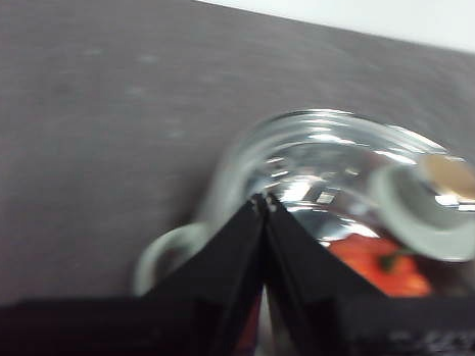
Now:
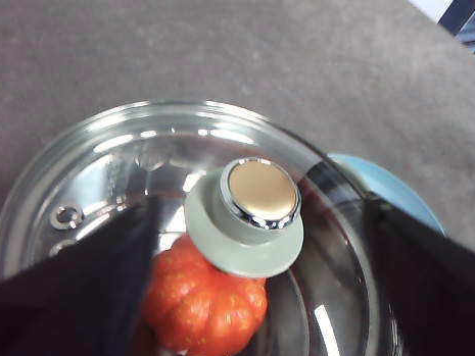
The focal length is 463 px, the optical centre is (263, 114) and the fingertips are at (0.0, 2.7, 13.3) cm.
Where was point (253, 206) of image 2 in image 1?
[446, 186]
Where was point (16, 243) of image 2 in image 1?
[235, 183]
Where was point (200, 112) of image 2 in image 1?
[385, 135]
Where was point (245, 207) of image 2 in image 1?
[438, 186]
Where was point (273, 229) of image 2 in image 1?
[459, 210]
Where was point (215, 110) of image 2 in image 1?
[397, 136]
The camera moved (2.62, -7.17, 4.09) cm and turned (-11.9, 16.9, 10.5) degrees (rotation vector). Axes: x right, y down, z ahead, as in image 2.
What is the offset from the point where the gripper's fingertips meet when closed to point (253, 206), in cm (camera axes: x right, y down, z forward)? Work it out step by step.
Same point in image 1: (446, 186)
Lens distortion: small
Without the rotation = (446, 186) rotated by (11.9, -16.9, -10.5) degrees = (301, 67)
Disparity in y = 67 − 206 = -139 px
Pixels from centre = 67 − 114 = -47 px
Depth = (focal length × move down − pixels from centre × move ahead) / disparity = (463 × (-7.17) − (-47) × 4.09) / (-139) = (-3319.71 − (-192.23)) / (-139) = -3127.48 / (-139) = 22.5 cm
Right of the camera = (x − centre x) × depth / focal length = (253 − 263) × 22.5 / 463 = -0.5 cm
Down from the camera = (y − centre y) × depth / focal length = (206 − 114) × 22.5 / 463 = 4.5 cm
Offset = (right, down, depth) − fingertips = (-0.5, 4.5, 22.5) − (0.0, 2.7, 13.3) = (-0.5, 1.8, 9.2) cm
Between the fingers? no
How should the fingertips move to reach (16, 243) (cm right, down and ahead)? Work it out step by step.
Same point in image 1: (235, 183)
Lens distortion: small
Without the rotation = (235, 183) rotated by (11.9, -16.9, -10.5) degrees = (98, 105)
Disparity in y = 105 − 243 = -138 px
Pixels from centre = 105 − 114 = -9 px
Depth = (focal length × move down − pixels from centre × move ahead) / disparity = (463 × (-7.17) − (-9) × 4.09) / (-138) = (-3319.71 − (-36.81)) / (-138) = -3282.9 / (-138) = 23.8 cm
Right of the camera = (x − centre x) × depth / focal length = (16 − 263) × 23.8 / 463 = -12.7 cm
Down from the camera = (y − centre y) × depth / focal length = (243 − 114) × 23.8 / 463 = 6.6 cm
Offset = (right, down, depth) − fingertips = (-12.7, 6.6, 23.8) − (0.0, 2.7, 13.3) = (-12.7, 3.9, 10.5) cm
Between the fingers? no
